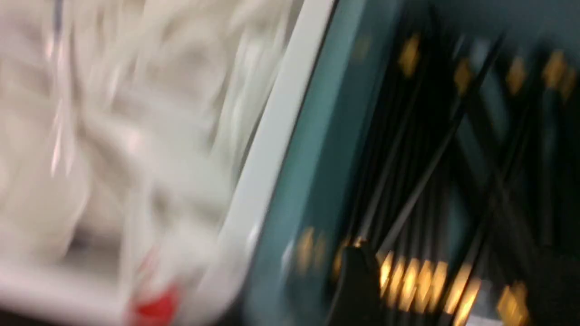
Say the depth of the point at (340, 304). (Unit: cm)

Roughly 8.5 centimeters

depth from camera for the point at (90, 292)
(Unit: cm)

Roughly 15.6 centimeters

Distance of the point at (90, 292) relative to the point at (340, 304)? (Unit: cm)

Roughly 11.4 centimeters

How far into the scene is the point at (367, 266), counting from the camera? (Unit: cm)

Roughly 9.9 centimeters

